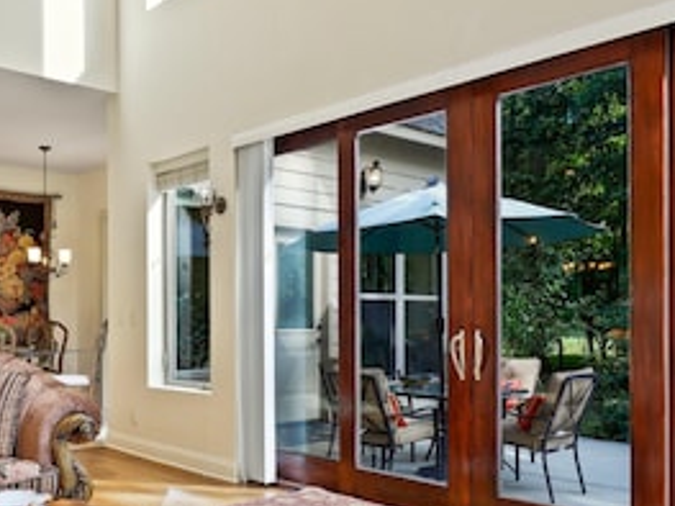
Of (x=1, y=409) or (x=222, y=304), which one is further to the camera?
(x=222, y=304)

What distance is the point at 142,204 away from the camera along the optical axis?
20.1 ft

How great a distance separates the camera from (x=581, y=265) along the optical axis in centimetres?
379

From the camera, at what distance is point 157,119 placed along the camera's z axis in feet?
19.7

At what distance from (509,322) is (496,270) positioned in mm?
266

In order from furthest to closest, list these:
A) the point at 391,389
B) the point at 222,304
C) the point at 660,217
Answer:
the point at 222,304 > the point at 391,389 > the point at 660,217

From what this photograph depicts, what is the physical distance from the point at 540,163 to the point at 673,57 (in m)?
0.70

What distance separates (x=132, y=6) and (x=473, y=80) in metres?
3.38

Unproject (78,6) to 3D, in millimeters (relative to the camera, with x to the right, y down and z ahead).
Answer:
(-2122, -1988, 6086)

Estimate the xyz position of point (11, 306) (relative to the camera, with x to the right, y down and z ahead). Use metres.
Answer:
(-3.96, 0.65, 8.71)

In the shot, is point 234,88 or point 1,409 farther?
point 234,88

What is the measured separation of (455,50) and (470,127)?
412 mm

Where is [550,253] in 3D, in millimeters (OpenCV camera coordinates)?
(995, 15, 3882)

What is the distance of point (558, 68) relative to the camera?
389 centimetres

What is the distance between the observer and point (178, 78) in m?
5.83

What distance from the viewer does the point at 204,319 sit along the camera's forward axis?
5694 mm

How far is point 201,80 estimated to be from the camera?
5650 millimetres

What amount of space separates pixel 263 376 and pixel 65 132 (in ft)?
13.0

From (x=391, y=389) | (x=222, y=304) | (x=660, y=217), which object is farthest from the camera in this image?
(x=222, y=304)

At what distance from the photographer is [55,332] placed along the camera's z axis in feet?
30.0

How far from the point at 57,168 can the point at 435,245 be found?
6.57 meters

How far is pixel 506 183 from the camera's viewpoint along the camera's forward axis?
4055 millimetres

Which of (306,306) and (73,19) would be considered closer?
(306,306)
